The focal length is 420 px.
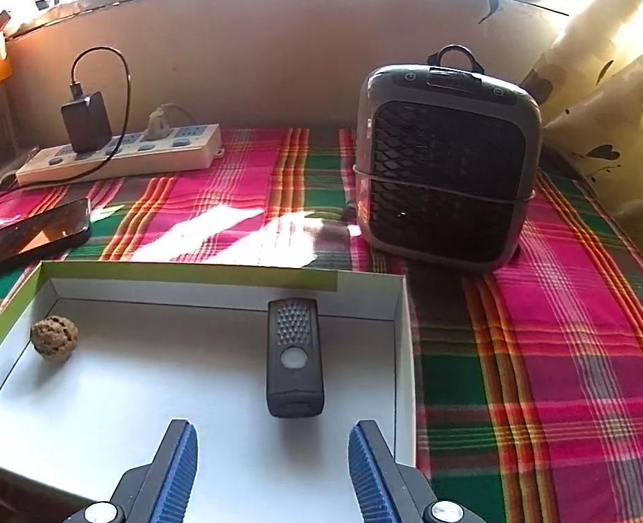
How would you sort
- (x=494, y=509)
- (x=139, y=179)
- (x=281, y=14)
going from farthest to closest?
(x=281, y=14)
(x=139, y=179)
(x=494, y=509)

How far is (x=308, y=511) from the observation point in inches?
6.24

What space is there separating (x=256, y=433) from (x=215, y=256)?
14.9 centimetres

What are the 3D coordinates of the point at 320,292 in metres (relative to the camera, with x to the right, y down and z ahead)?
(-0.001, 0.017, 0.240)

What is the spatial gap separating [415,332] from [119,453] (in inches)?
7.00

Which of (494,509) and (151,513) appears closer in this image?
(151,513)

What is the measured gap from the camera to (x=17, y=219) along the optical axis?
371mm

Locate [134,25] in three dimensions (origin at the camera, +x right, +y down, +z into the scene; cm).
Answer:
(-23.4, -32.8, 46.5)

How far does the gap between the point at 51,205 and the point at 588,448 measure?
50.8 cm

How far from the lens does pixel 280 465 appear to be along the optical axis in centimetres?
17.6

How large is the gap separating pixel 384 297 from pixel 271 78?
381mm

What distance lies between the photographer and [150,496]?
7.1cm

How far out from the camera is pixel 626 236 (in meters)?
0.354

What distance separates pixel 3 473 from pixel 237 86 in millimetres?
500

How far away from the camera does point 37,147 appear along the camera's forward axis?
56.2 cm

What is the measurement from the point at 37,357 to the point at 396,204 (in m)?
0.251

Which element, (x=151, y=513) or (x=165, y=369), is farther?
(x=165, y=369)

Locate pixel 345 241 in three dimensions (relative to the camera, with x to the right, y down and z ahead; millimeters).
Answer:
(18, -15, 316)

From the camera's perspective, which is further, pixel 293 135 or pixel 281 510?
pixel 293 135

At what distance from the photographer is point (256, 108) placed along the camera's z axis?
527mm

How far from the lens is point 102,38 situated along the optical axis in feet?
1.551

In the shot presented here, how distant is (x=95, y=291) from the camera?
0.255 metres

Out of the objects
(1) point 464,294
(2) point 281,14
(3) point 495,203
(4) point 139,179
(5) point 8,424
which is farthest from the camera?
(2) point 281,14
